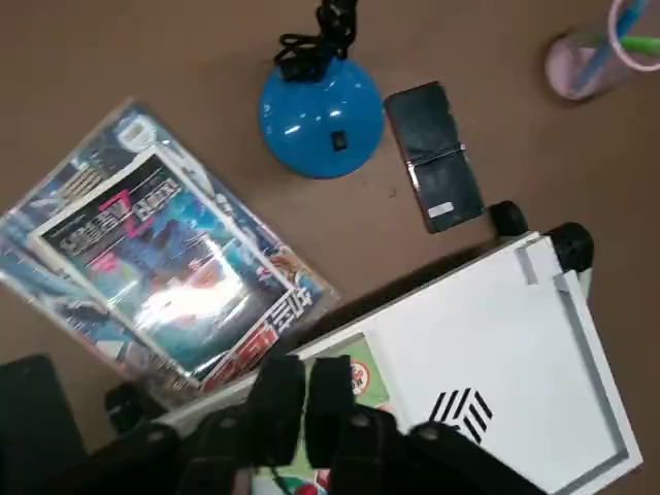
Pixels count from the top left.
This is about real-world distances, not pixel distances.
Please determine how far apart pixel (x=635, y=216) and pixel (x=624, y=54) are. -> 22.8 cm.
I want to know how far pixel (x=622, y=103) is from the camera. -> 52.5 cm.
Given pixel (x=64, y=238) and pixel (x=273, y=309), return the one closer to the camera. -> Pixel (x=64, y=238).
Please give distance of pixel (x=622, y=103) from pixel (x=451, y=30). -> 25.7 cm.
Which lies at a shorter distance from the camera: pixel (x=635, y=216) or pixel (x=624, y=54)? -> Pixel (x=624, y=54).
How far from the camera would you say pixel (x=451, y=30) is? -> 47.4 cm.
